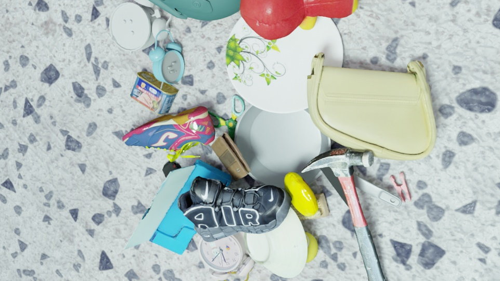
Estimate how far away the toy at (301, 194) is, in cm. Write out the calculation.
Edges: (290, 172), (311, 216)
Real span ≈ 9.5 cm
Span in the image = sqrt((311 - 290)^2 + (216 - 172)^2) = 49 px
Focal length ≈ 480 px
Distance = focal length * real span / span in the image = 480 * 9.5 / 49 = 93.1 cm
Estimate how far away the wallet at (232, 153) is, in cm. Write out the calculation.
Edges: (217, 137), (244, 177)
Real span ≈ 10.2 cm
Span in the image = sqrt((244 - 217)^2 + (177 - 137)^2) = 48 px
Distance = focal length * real span / span in the image = 480 * 10.2 / 48 = 102.0 cm
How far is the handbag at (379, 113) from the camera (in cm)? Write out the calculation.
Edges: (307, 106), (432, 106)
Real span ≈ 22.9 cm
Span in the image = 432 - 307 = 125 px
Distance = focal length * real span / span in the image = 480 * 22.9 / 125 = 87.9 cm
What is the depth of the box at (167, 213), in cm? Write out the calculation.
Edges: (125, 248), (230, 176)
Real span ≈ 28.6 cm
Span in the image = sqrt((230 - 125)^2 + (248 - 176)^2) = 127 px
Distance = focal length * real span / span in the image = 480 * 28.6 / 127 = 108.1 cm
